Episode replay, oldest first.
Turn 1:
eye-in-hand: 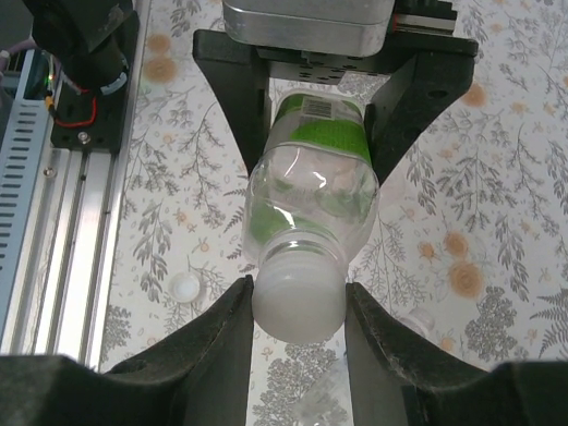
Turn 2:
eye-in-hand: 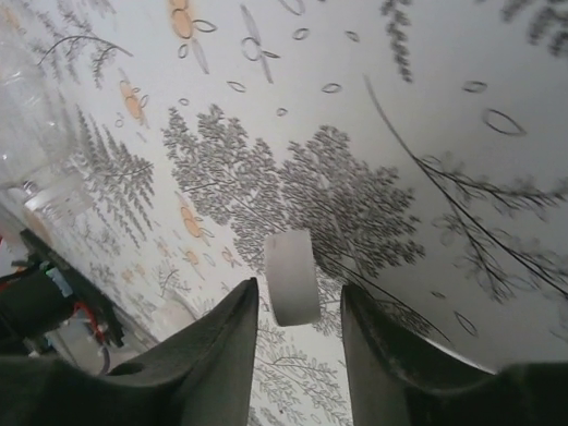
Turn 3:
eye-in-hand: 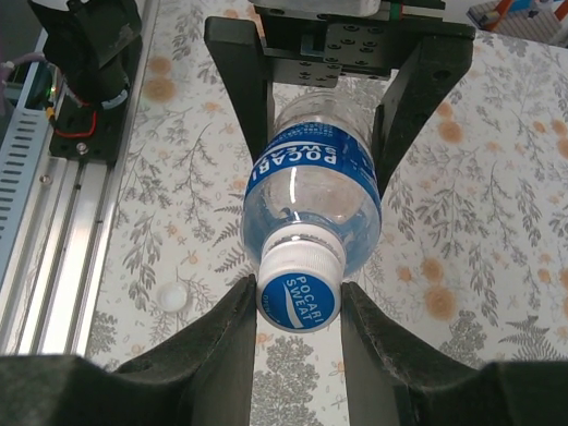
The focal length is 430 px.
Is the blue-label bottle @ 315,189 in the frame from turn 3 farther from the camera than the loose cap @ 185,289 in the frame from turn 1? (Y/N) N.
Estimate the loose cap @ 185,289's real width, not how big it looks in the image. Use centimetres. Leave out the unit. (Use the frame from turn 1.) 3.1
